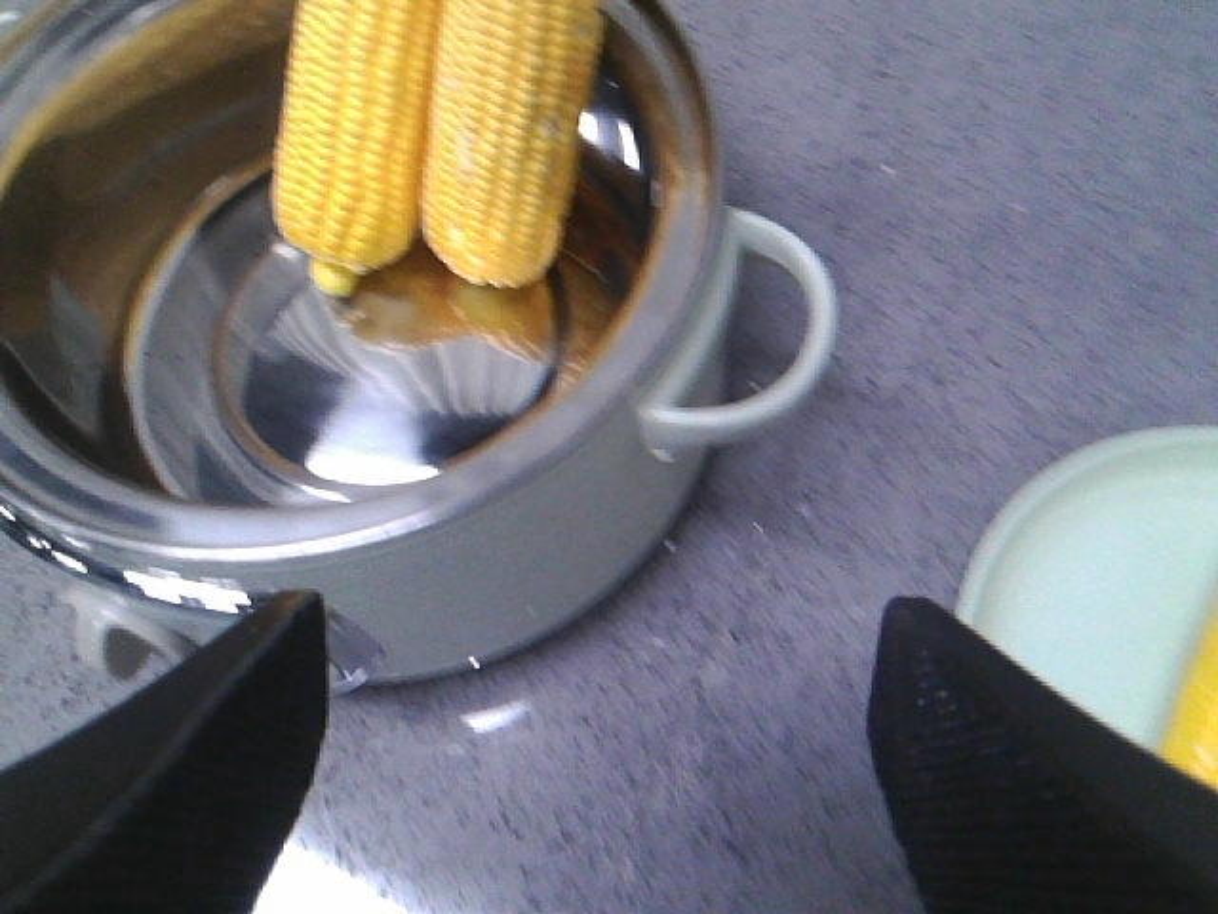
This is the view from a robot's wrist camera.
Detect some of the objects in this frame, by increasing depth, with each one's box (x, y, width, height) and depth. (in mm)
- yellow corn cob: [422, 0, 181, 286]; 274 mm
- yellow corn cob: [274, 0, 166, 297]; 296 mm
- silver metal pot: [0, 0, 835, 682]; 320 mm
- light green plate: [957, 427, 261, 321]; 334 mm

